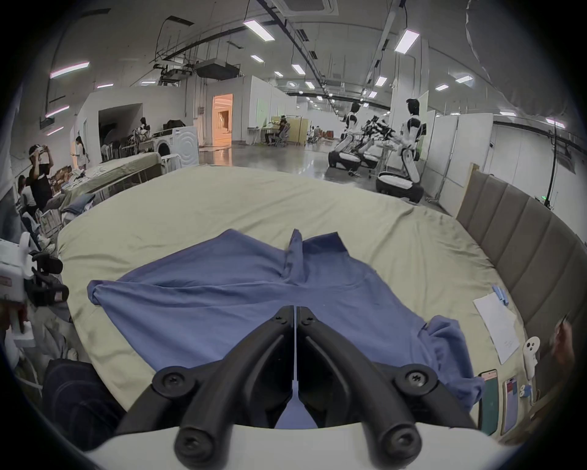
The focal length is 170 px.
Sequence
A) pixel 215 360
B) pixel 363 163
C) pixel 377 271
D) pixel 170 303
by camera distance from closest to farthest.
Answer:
1. pixel 215 360
2. pixel 170 303
3. pixel 377 271
4. pixel 363 163

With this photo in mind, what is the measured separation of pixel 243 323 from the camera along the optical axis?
0.773ft

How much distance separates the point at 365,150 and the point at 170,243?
5.329 metres

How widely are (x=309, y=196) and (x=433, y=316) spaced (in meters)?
0.618

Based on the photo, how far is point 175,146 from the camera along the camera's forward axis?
80.45 inches

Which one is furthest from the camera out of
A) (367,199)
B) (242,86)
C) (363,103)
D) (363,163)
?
(363,103)

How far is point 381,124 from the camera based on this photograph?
1.749 metres

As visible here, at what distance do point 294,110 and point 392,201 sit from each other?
8.227m

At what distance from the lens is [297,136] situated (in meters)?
7.084

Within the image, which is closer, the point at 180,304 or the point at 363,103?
the point at 180,304

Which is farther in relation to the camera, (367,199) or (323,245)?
(367,199)

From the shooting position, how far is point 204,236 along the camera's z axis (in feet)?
1.384

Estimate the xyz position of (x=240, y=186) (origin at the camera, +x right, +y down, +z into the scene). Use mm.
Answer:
(-247, -228, 770)

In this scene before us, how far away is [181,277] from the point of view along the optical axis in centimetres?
28.6

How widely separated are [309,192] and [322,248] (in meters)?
0.438

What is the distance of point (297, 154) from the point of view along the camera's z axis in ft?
17.380

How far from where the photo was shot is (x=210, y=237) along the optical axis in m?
0.419

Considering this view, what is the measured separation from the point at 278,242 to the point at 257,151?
5.829 m

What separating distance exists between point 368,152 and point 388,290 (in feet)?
17.701

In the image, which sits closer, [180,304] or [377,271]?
[180,304]

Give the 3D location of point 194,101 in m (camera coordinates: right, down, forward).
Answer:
(-4.211, -5.688, 5.179)

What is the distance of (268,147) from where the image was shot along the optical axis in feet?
20.238

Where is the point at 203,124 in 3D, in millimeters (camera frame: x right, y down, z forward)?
(-4105, -5044, 6222)
